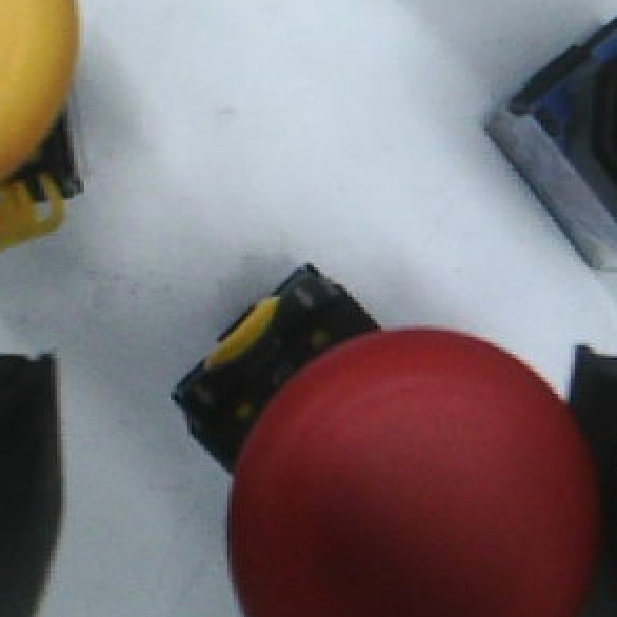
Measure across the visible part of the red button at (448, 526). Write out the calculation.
True span ≈ 3.7 cm
Edges: (230, 526), (596, 526)
Span in pixels = 596 - 230 = 366 px
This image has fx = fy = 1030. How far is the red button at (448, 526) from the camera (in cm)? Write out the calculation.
Distance from the camera = focal length · true span / span in pixels = 1030 · 3.7 / 366 = 10.4 cm
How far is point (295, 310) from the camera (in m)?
0.136
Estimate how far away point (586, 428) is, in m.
0.114
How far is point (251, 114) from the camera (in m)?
0.173
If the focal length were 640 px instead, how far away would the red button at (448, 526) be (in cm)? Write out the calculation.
Distance from the camera = focal length · true span / span in pixels = 640 · 3.7 / 366 = 6.5 cm
